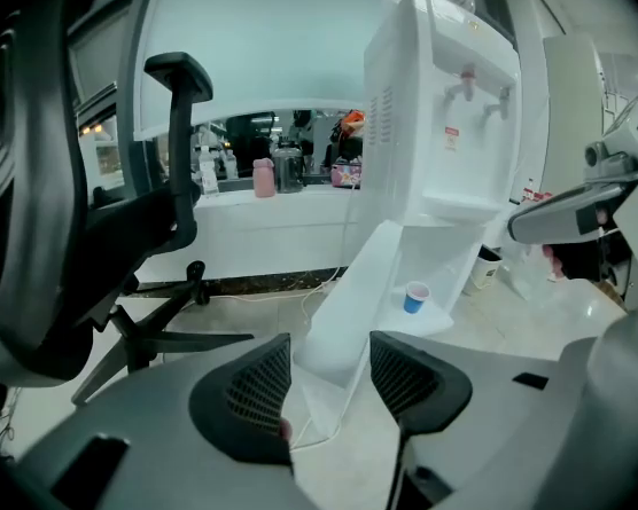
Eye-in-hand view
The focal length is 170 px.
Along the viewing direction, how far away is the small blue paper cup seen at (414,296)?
Close to 0.45 m.
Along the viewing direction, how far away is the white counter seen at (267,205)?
Close to 0.53 m.
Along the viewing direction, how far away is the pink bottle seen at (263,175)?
Close to 0.57 m.
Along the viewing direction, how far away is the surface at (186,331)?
Close to 0.51 m.
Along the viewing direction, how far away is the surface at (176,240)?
Close to 0.26 m.
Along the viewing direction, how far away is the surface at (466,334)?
Close to 0.46 m.
